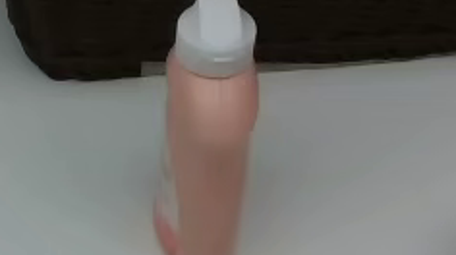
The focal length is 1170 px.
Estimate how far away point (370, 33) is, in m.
0.534
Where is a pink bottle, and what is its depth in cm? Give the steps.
Position in the image: (211, 74)
Edges: (167, 125), (252, 132)
Apparent span = √((252 - 167)² + (132 - 125)²) = 85 px
Physical span ≈ 3.1 cm
Depth = focal length × physical span / apparent span = 1170 × 3.1 / 85 = 42.7 cm
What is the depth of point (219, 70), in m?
0.407
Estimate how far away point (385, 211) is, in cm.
49.6
